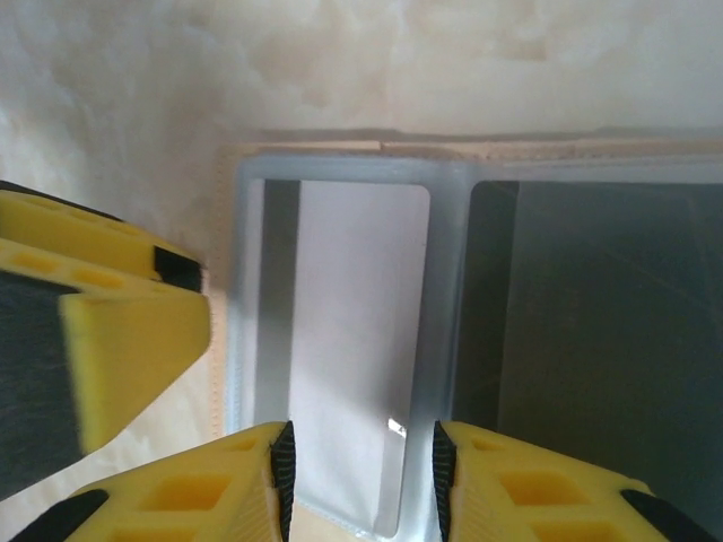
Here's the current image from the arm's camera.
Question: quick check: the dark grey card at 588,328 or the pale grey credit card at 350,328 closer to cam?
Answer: the dark grey card

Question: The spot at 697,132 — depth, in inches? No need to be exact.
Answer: 3 in

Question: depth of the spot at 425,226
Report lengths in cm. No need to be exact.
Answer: 11 cm

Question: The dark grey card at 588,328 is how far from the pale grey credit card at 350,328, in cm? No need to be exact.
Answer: 6 cm

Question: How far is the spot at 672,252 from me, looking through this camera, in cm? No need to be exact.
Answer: 8 cm

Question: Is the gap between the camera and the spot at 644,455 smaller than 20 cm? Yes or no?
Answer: yes

